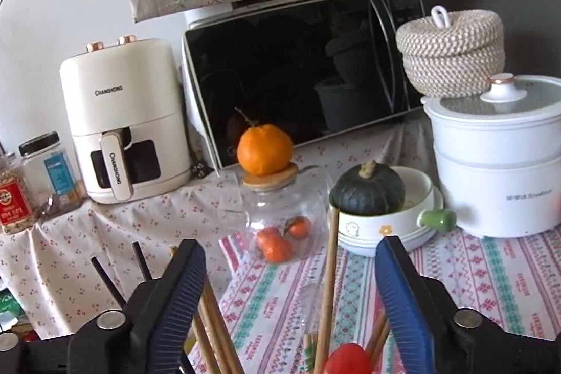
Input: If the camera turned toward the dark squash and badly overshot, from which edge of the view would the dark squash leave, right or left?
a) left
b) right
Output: a
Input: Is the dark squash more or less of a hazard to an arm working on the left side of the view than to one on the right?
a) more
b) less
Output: b
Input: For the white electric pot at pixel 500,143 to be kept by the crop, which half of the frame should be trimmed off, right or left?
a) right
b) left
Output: b
